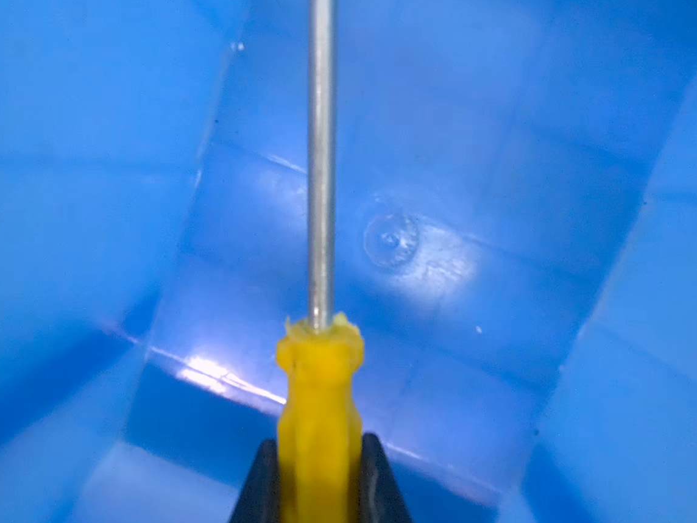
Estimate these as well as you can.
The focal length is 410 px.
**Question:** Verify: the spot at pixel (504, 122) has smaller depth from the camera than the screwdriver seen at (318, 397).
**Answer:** no

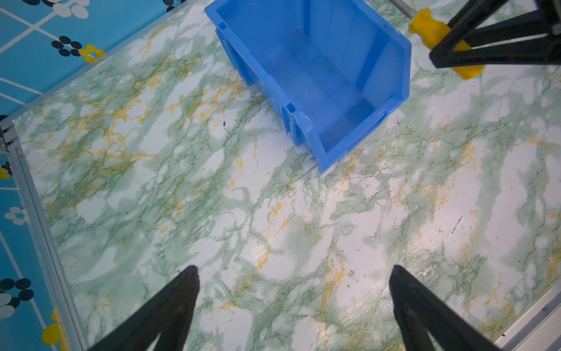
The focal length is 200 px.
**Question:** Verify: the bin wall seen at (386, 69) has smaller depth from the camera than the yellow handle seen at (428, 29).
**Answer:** no

